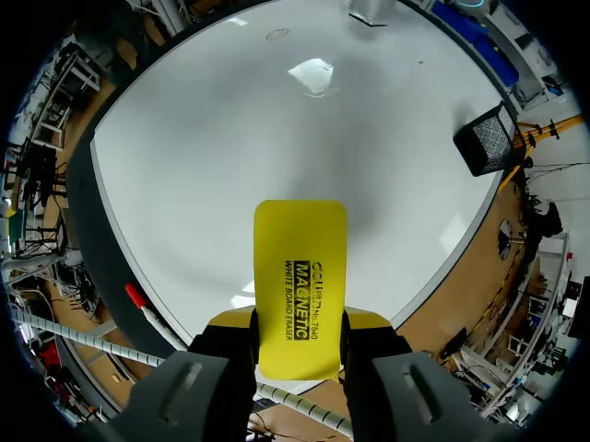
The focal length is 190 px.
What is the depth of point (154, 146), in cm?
19.0
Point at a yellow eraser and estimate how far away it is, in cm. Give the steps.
Pixel: (300, 235)
Edge pixels: (255, 289), (344, 289)
Apparent size = 344 − 255 = 89 px
Physical size ≈ 4.3 cm
Depth = focal length × physical size ÷ apparent size = 190 × 4.3 ÷ 89 = 9.2 cm
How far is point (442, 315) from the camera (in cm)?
20.6
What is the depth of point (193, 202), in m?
0.191
